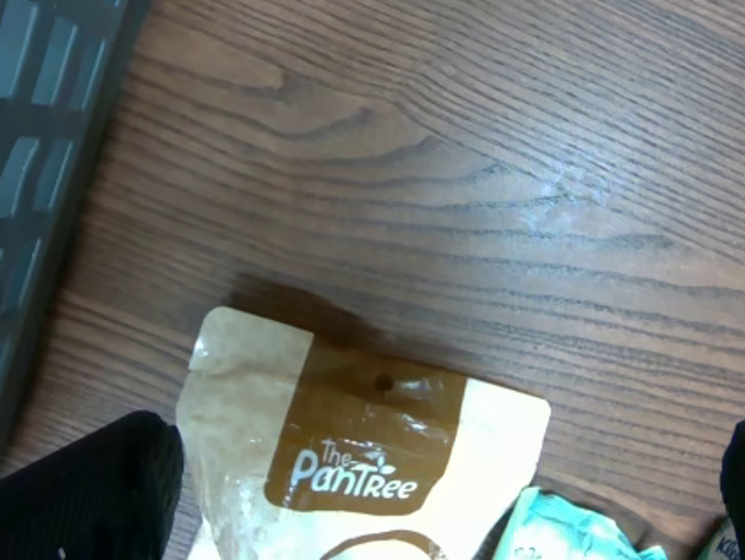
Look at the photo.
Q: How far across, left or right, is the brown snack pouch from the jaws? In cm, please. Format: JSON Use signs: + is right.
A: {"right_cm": -3.2}
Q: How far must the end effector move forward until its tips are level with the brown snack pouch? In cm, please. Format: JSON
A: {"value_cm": 9.7}
